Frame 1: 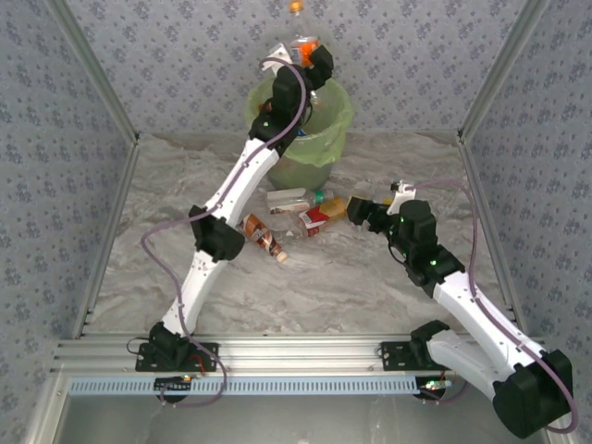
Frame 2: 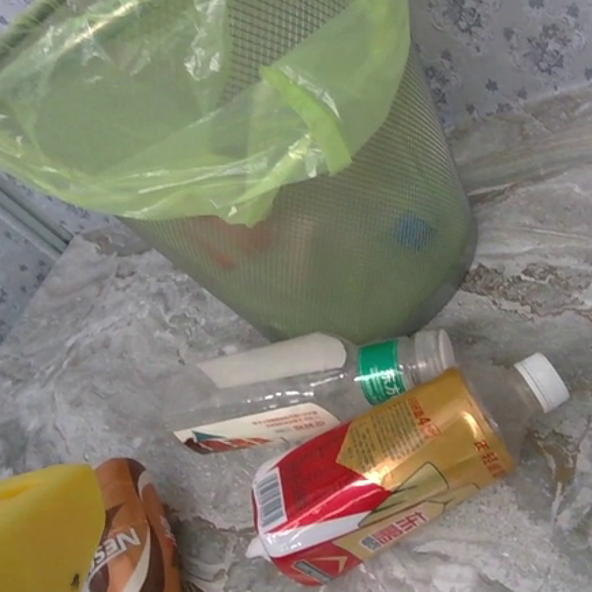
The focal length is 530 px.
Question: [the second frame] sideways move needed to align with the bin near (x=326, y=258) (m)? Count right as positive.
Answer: -0.017

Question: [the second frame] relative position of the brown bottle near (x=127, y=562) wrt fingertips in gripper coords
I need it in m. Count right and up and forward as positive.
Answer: (-0.141, -0.224, +0.154)

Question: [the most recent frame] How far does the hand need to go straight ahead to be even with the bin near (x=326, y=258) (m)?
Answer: 0.232

